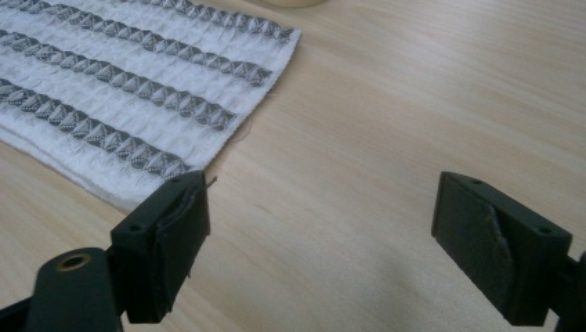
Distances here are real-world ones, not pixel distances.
What's the straight distance from pixel (90, 273) over to pixel (389, 111)?
Answer:
That's roughly 14.7 centimeters.
does pixel (306, 263) exceed 20 centimeters in distance from the camera
Answer:
no
Which of these two is further from the camera: pixel (187, 54), pixel (474, 255)?
Answer:
Looks like pixel (187, 54).
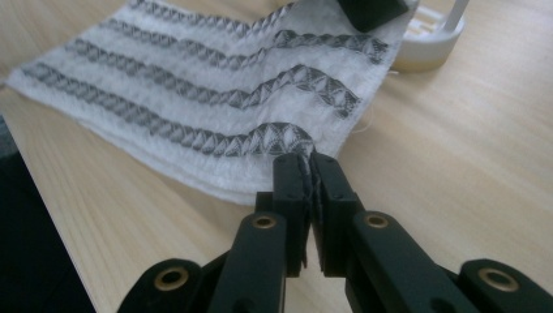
What's the straight distance from pixel (262, 248) over to pixel (320, 149)?
Answer:
That's roughly 5.7 centimeters.
does pixel (262, 248) exceed 3 centimeters in distance from the camera
Answer:
yes
Which of these two is further from the camera: pixel (115, 86), pixel (181, 18)?
Answer:
Looks like pixel (181, 18).
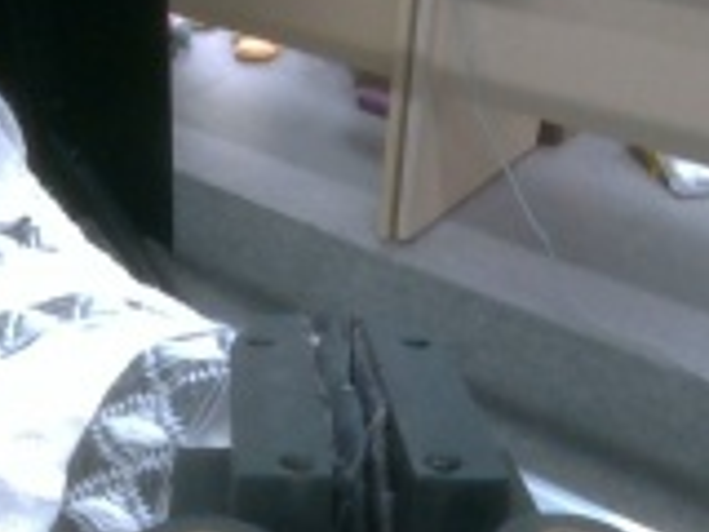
What's the straight distance from pixel (644, 485) over to pixel (689, 6)?
Answer:
That's roughly 67.7 centimeters.
does pixel (547, 285) exceed 90 centimeters in distance from the camera
Answer:
yes
Which of these two is further from the camera: pixel (547, 183), pixel (644, 485)?
Answer:
Looks like pixel (547, 183).
